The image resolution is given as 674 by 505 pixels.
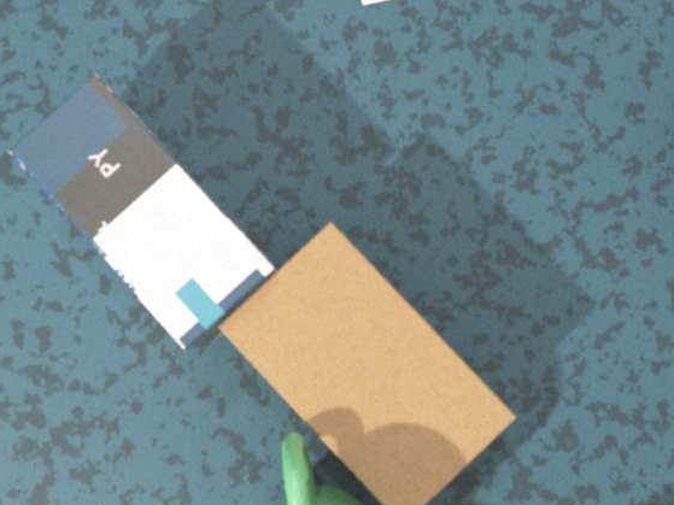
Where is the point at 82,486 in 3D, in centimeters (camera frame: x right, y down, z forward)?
(-14.2, 13.1, 48.2)

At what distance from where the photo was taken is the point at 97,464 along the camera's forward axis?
0.483 m

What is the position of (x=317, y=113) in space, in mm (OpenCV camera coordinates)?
(-11, -80, 500)

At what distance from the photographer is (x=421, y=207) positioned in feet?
1.624

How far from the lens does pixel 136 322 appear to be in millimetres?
489

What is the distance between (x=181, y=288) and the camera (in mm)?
416

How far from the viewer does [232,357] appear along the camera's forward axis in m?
0.488

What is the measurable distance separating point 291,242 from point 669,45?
0.805 feet

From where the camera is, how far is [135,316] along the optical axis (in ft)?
1.606

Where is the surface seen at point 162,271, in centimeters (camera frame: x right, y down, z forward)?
(-8.4, 0.9, 41.7)

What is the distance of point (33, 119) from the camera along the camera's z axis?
0.499 meters

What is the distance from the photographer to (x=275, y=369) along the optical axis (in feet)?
1.399

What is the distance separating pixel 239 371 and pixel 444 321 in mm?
119

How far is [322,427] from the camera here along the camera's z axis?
1.391 ft
